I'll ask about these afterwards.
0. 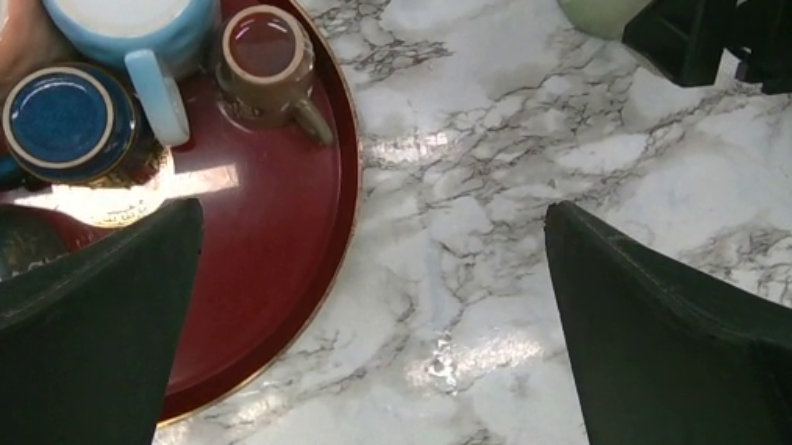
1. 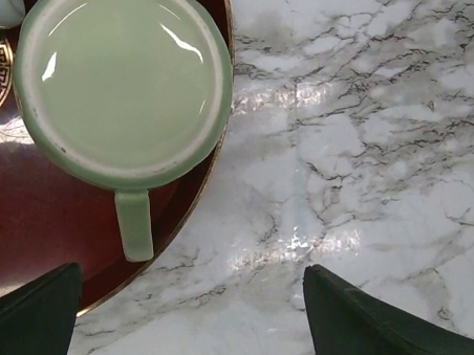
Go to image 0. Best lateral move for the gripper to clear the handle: right.
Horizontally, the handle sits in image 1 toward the left.
